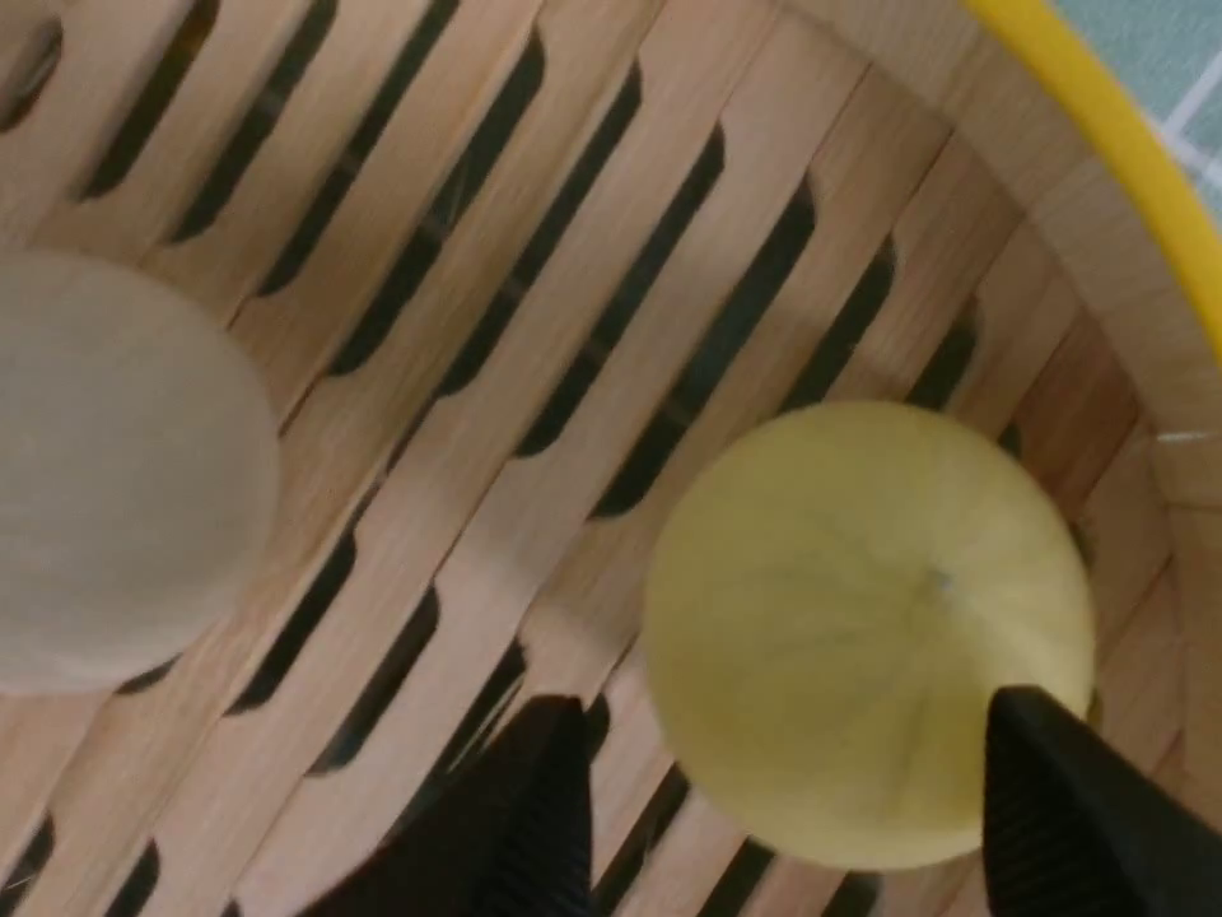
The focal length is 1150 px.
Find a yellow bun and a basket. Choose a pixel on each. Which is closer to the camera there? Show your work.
Yellow bun: pixel (868, 577), depth ≈ 12.3 cm
Basket: pixel (568, 231), depth ≈ 15.8 cm
Compare the depths: 12.3 < 15.8
Answer: yellow bun
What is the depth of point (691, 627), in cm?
12.8
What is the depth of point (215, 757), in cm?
16.0
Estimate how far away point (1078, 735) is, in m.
0.102
